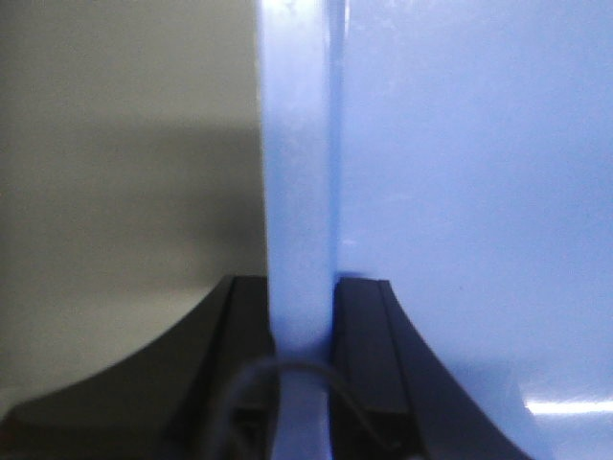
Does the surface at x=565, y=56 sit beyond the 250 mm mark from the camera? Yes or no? No.
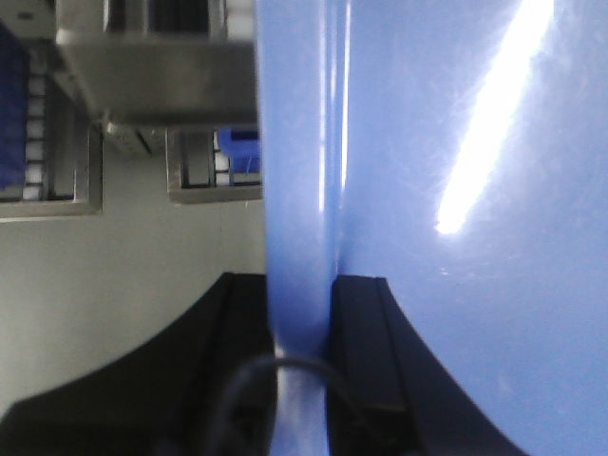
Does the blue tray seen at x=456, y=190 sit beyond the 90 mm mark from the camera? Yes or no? Yes.
